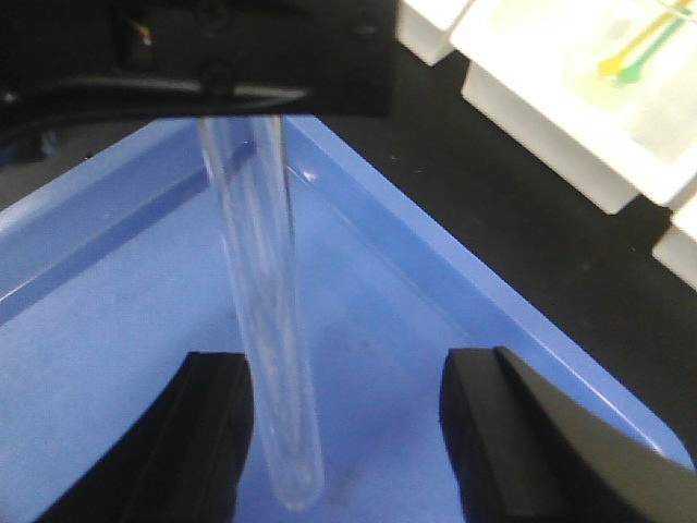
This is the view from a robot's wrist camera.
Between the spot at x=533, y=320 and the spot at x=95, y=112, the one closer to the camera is the spot at x=95, y=112.
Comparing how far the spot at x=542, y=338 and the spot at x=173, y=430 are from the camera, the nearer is the spot at x=173, y=430.
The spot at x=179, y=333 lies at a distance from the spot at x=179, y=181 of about 9 cm.
